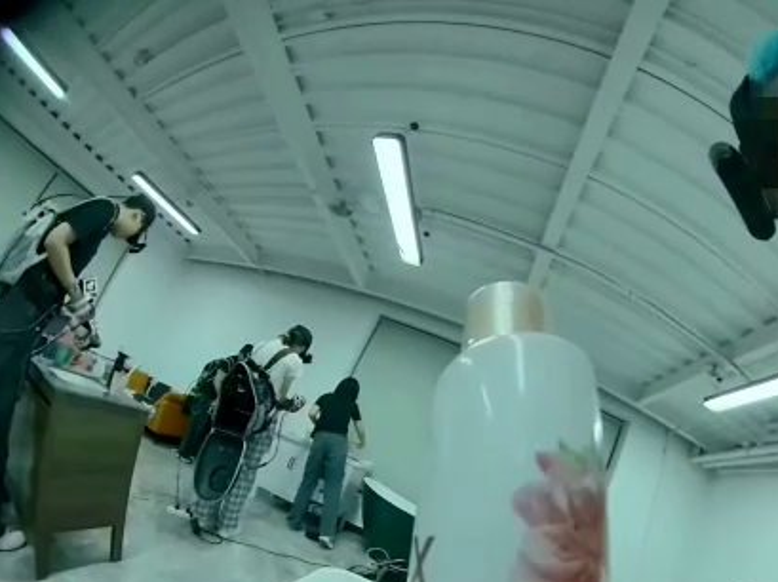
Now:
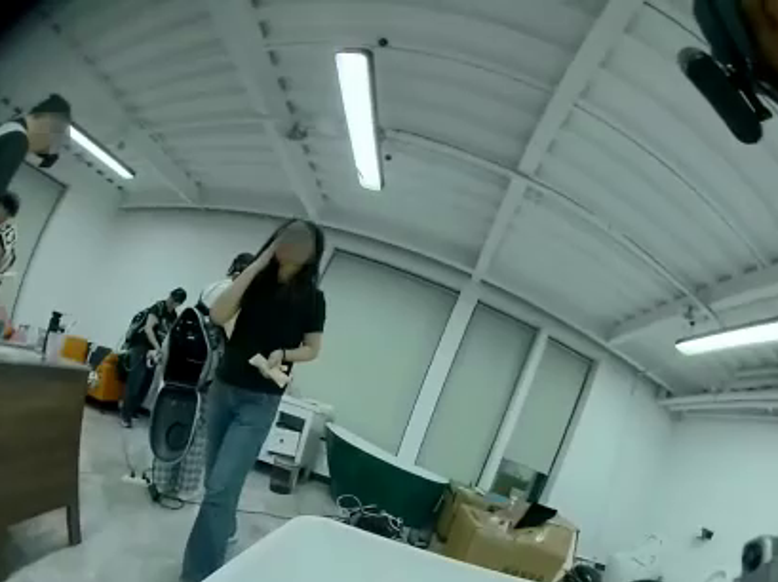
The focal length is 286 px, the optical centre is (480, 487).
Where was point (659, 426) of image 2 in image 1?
[693, 485]
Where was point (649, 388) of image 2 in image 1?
[682, 447]
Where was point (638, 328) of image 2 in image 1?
[666, 387]
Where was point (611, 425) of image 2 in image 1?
[644, 484]
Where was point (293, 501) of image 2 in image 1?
[327, 548]
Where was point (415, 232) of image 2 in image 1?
[453, 303]
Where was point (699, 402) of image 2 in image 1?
[732, 458]
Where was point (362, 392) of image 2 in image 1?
[400, 450]
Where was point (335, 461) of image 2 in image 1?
[369, 513]
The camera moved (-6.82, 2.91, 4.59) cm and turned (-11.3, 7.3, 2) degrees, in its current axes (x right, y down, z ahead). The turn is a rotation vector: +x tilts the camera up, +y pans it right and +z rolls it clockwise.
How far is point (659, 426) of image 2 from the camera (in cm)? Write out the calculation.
Same point in image 1: (693, 485)
Lens distortion: too large to triangulate
Estimated depth ≈ 379.3 cm
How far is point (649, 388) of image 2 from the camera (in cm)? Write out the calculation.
Same point in image 1: (682, 447)
Lens distortion: too large to triangulate
Estimated depth ≈ 367.6 cm
